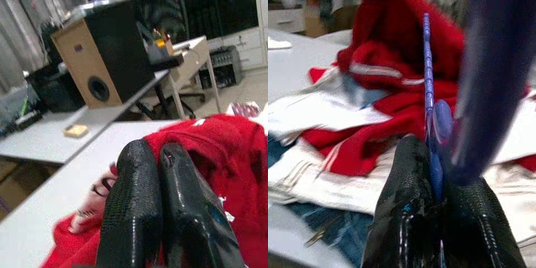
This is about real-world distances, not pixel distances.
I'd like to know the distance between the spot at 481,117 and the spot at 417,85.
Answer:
231 mm
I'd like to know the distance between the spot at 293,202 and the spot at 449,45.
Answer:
235 mm
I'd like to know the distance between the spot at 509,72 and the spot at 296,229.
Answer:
233 mm
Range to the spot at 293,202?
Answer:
236 mm
